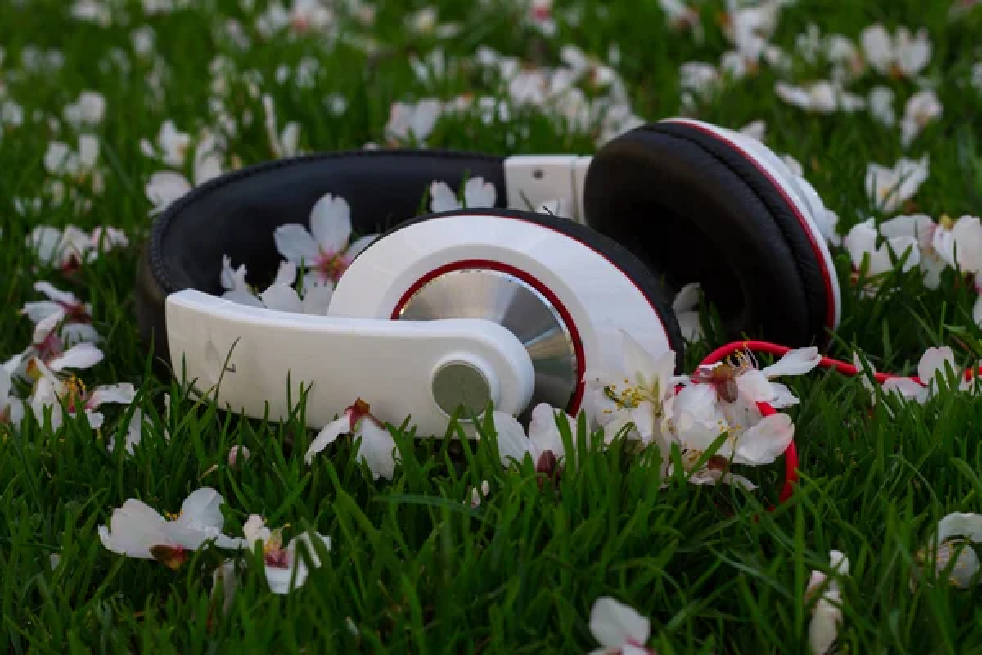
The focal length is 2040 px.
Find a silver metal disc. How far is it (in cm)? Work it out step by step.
Location: (511, 316)
Edge pixels: (436, 277), (575, 370)
Span in the image = √((575 - 436)² + (370 - 277)²) = 167 px
Real span ≈ 4.0 cm
Distance from the camera = focal length · real span / span in the image = 2040 · 4.0 / 167 = 48.9 cm
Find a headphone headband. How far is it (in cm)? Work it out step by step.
Location: (293, 195)
Edge pixels: (143, 257), (588, 159)
Span in the image = √((588 - 143)² + (257 - 159)²) = 456 px
Real span ≈ 13.6 cm
Distance from the camera = focal length · real span / span in the image = 2040 · 13.6 / 456 = 60.8 cm
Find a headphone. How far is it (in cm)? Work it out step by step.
Location: (485, 275)
Edge pixels: (141, 315), (819, 236)
Span in the image = √((819 - 141)² + (315 - 236)²) = 683 px
Real span ≈ 16.9 cm
Distance from the camera = focal length · real span / span in the image = 2040 · 16.9 / 683 = 50.5 cm
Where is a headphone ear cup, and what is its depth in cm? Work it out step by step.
Location: (516, 287)
Edge pixels: (359, 257), (676, 323)
Span in the image = √((676 - 359)² + (323 - 257)²) = 324 px
Real span ≈ 7.7 cm
Distance from the camera = focal length · real span / span in the image = 2040 · 7.7 / 324 = 48.5 cm
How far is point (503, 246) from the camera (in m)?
0.48
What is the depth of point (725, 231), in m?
0.52
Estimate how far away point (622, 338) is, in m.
0.48
